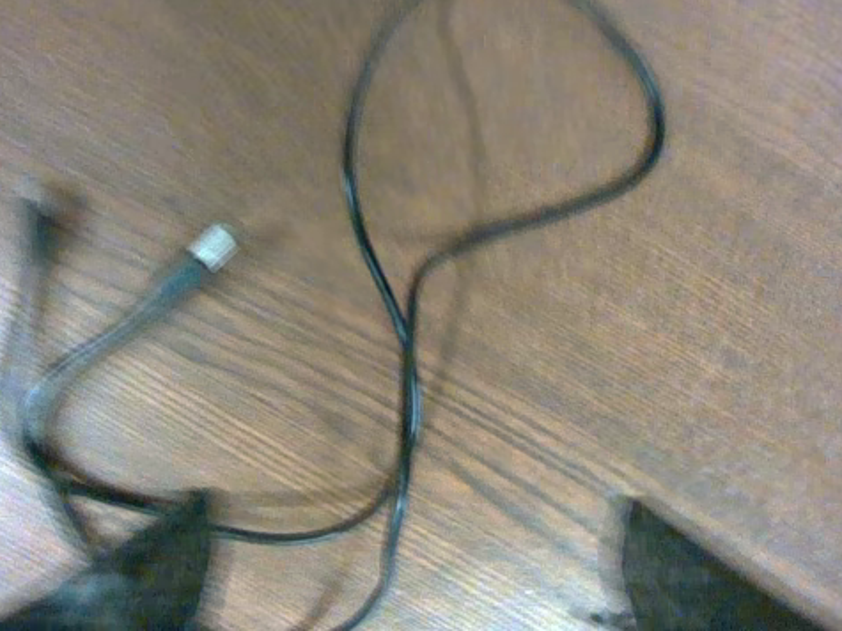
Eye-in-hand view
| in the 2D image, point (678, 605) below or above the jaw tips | below |
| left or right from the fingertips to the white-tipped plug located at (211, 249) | left |
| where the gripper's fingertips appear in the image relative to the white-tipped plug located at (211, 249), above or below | below |
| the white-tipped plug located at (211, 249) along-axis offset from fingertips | 11.2 cm |
